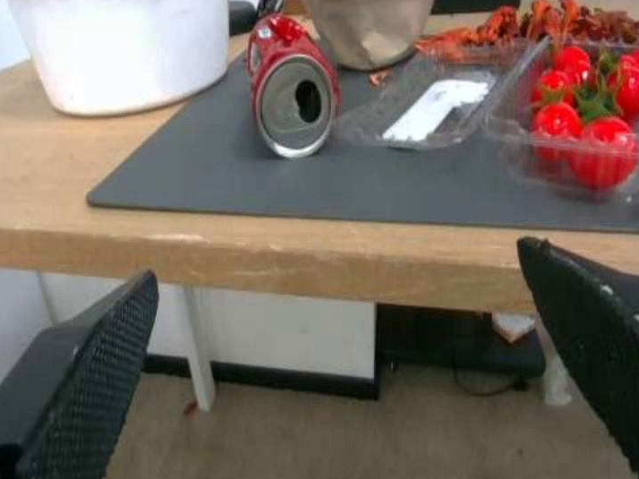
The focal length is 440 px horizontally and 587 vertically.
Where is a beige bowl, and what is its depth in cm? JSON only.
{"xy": [369, 8], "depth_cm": 40.4}
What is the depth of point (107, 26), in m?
0.37
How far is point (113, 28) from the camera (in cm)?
36.9
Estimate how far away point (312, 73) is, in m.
0.28
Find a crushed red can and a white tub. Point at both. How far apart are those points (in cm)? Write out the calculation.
Crushed red can: at (294, 80), depth ≈ 28.5 cm
White tub: at (133, 41), depth ≈ 38.0 cm
Difference in the image plane ≈ 15.0 cm
Depth difference = 38.0 - 28.5 = 9.5 cm
Distance = √(difference in the image plane² + depth difference²) = √(15.0² + 9.5²) = 17.8 cm
